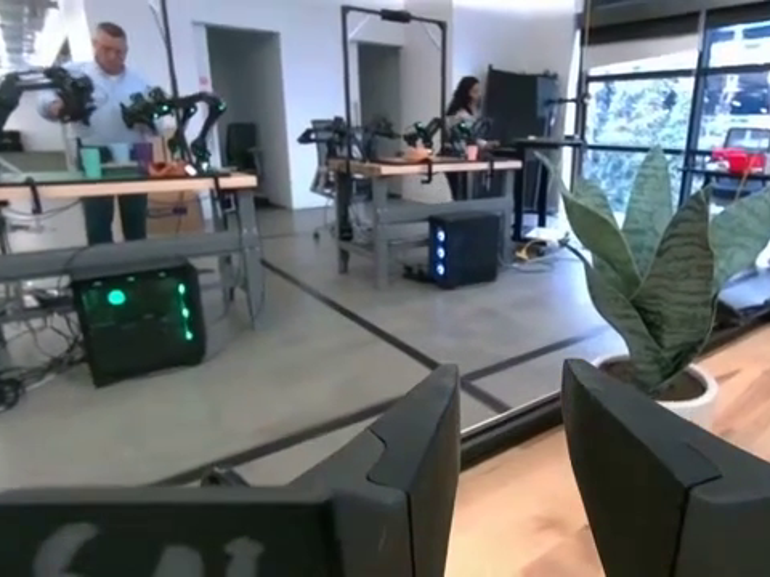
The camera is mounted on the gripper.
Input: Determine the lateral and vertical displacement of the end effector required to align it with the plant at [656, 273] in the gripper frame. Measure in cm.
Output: right 11.5 cm / down 4.6 cm
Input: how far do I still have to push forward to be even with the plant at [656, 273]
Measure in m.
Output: 0.223 m
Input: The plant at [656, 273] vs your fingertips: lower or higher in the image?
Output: higher
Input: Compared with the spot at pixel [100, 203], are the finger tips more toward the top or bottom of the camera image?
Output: bottom
